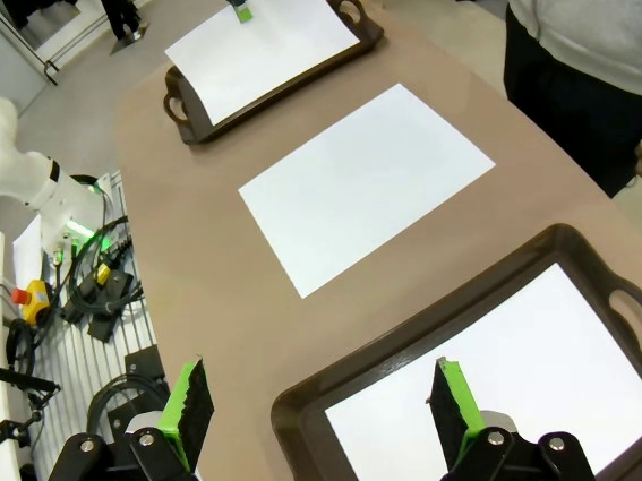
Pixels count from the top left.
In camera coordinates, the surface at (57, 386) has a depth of 0.622 m.
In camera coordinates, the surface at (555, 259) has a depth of 0.403 m.
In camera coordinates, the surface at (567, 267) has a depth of 0.393 m.
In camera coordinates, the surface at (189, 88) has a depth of 0.757 m.
